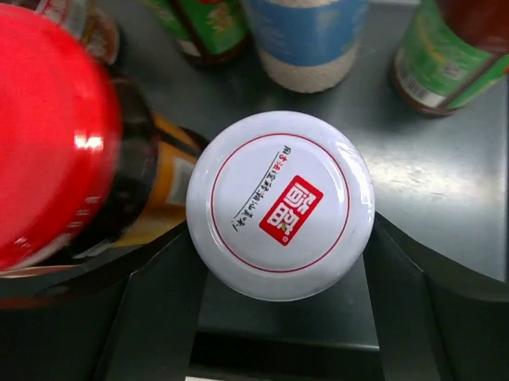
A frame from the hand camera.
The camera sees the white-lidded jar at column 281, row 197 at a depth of 11.3 cm.
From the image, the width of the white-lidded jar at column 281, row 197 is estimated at 6.0 cm.
